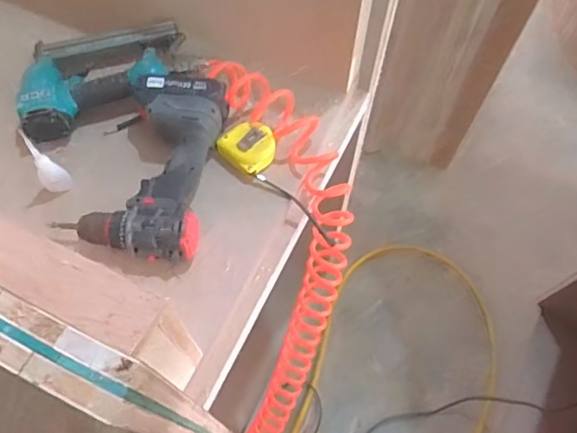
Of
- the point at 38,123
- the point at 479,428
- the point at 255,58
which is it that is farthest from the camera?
the point at 479,428

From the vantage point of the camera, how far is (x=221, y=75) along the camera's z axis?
72.3 cm

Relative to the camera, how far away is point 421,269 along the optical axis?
159.1 cm

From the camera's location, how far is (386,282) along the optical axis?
1.616 m

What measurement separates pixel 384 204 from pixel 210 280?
1332 millimetres

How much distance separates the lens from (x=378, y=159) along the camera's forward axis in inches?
73.09

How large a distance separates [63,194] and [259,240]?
269 mm

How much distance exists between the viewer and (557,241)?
1.541 meters

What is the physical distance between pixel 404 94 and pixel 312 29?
40.67 inches

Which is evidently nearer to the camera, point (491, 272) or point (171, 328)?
point (171, 328)

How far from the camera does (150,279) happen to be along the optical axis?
616 millimetres

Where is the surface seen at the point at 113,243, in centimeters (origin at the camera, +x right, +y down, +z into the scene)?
(-20.5, 3.2, 59.6)

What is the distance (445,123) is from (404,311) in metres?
0.625

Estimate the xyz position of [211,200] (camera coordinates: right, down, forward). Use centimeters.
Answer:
(-10.2, -2.1, 67.4)

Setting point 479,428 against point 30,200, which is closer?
point 30,200

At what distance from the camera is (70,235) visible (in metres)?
0.624

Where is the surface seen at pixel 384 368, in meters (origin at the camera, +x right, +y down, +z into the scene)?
(0.297, 0.474, 1.589)

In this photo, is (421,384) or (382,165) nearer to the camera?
(421,384)

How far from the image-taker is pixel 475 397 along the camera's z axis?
57.37 inches

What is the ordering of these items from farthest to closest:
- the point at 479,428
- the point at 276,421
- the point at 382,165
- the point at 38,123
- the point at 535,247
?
the point at 382,165, the point at 535,247, the point at 479,428, the point at 276,421, the point at 38,123

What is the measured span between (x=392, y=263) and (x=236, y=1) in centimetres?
107.3

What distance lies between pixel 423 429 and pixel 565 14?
210.4 cm

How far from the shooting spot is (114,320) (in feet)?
1.241
